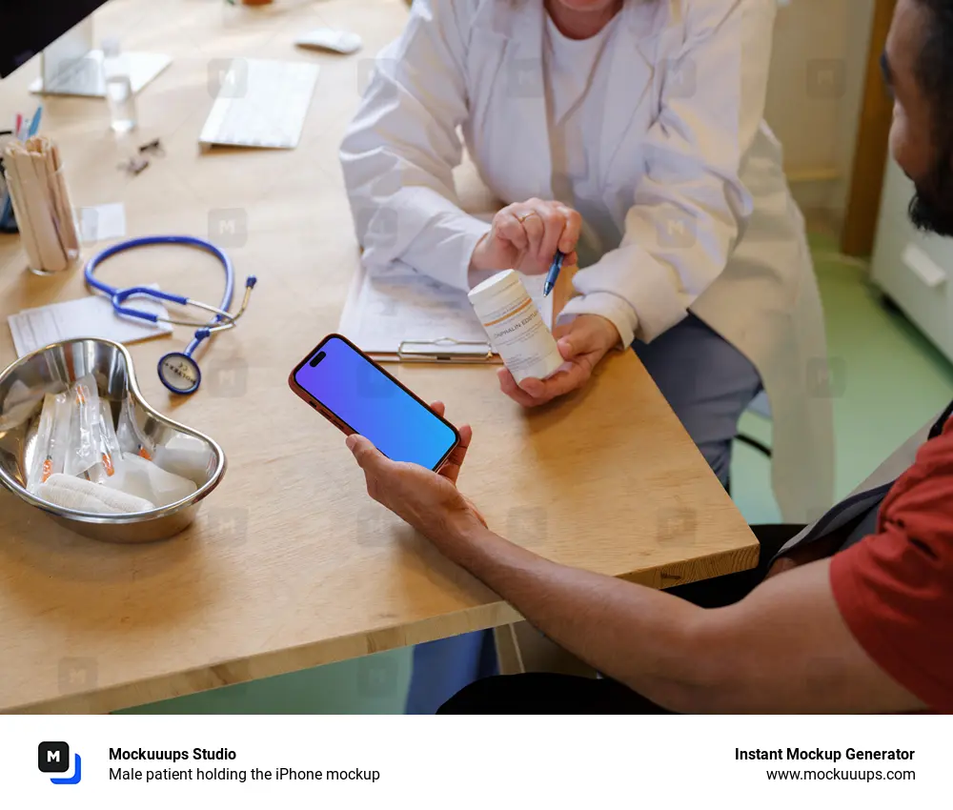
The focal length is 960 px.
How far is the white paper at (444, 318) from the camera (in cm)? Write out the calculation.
Edge pixels: (342, 311), (552, 322)
Actual span across the view ≈ 23.8 cm
Span in pixels = √((552 - 342)² + (322 - 311)²) = 210 px
Distance = focal length × actual span / span in pixels = 960 × 23.8 / 210 = 108.8 cm
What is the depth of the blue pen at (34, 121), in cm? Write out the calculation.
Edge pixels: (39, 105), (30, 137)
Actual span across the view ≈ 4.3 cm
Span in pixels = √((39 - 30)² + (137 - 105)²) = 33 px
Distance = focal length × actual span / span in pixels = 960 × 4.3 / 33 = 125.1 cm
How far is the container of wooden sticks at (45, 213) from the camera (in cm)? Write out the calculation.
Edge pixels: (26, 141), (59, 273)
Actual span across the view ≈ 15.8 cm
Span in pixels = √((59 - 26)² + (273 - 141)²) = 136 px
Distance = focal length × actual span / span in pixels = 960 × 15.8 / 136 = 111.5 cm
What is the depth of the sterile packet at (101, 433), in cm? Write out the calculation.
Edge pixels: (103, 400), (102, 482)
Actual span across the view ≈ 7.7 cm
Span in pixels = √((103 - 102)² + (482 - 400)²) = 82 px
Distance = focal length × actual span / span in pixels = 960 × 7.7 / 82 = 90.1 cm
